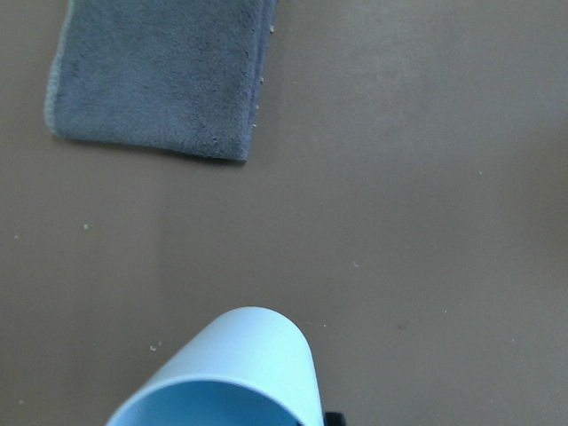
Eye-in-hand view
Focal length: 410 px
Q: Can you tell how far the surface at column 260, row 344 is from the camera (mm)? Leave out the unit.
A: 174
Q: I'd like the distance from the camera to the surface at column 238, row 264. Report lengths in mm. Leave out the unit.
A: 248
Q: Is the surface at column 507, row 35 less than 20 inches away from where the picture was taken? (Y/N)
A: Y
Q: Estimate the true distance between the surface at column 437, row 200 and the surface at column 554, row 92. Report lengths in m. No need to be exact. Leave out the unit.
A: 0.10
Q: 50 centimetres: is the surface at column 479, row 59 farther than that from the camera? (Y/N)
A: N
